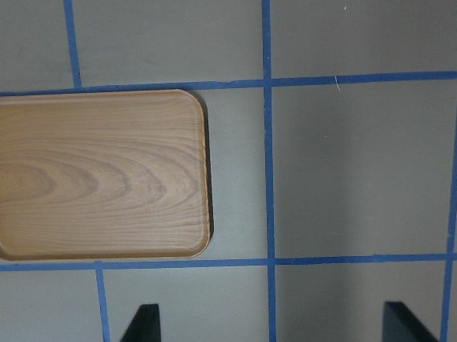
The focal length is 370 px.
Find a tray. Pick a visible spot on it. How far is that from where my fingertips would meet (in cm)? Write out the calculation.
Where the fingertips would meet: pixel (268, 311), depth: about 16.0 cm
Tray: pixel (97, 176), depth: about 48.9 cm
Ahead = object depth - fingertip depth = 48.9 - 16.0 = 32.9 cm
Right of the fingertips: about -20.5 cm
Down from the fingertips: about -6.2 cm
Straight-line distance = sqrt(ahead^2 + right^2 + down^2) = sqrt(32.9^2 + (-20.5)^2 + (-6.2)^2) = 39.3 cm
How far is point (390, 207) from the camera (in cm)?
48.6
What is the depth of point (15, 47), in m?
0.462
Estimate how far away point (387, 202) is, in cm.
48.5
